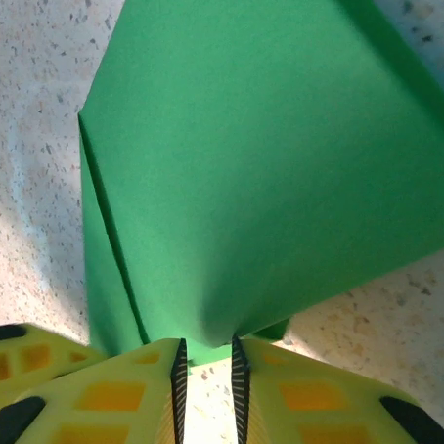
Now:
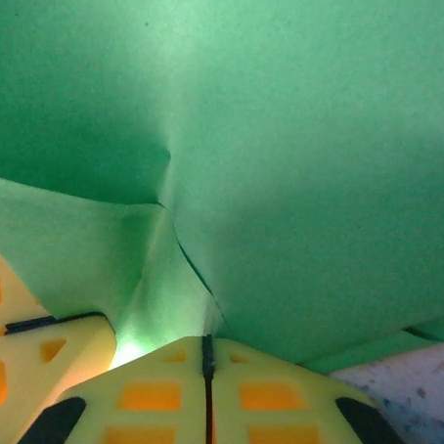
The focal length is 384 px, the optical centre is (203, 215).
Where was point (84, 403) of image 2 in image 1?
on the gripper
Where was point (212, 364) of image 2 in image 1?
on the gripper
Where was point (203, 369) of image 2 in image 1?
on the gripper
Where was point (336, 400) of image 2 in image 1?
on the gripper
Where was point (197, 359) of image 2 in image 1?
on the gripper
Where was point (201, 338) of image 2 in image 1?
on the gripper
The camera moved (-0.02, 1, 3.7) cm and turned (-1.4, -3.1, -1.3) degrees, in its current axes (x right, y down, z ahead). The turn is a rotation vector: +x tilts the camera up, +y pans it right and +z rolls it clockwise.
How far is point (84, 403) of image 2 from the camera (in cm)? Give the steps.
Same point in image 1: it moves with the camera, so can't triangulate
Depth ≈ 6.2 cm
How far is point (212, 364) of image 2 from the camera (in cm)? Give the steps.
Same point in image 1: it moves with the camera, so can't triangulate
Depth ≈ 7.4 cm
